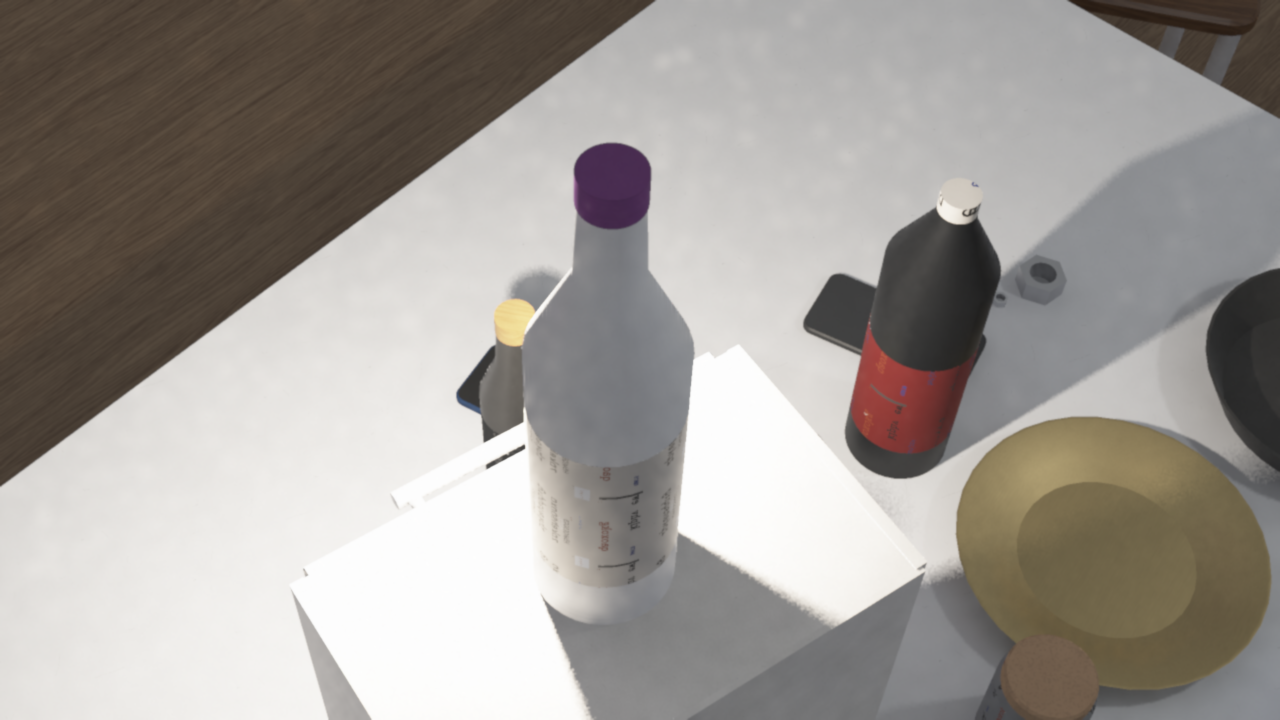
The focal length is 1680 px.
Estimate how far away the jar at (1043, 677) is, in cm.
117.9
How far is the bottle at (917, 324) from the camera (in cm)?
127.5
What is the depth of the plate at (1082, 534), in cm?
130.5
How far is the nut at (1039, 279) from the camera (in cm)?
150.5
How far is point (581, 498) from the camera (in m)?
0.77
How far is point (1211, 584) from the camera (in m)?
1.36
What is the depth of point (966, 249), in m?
1.21
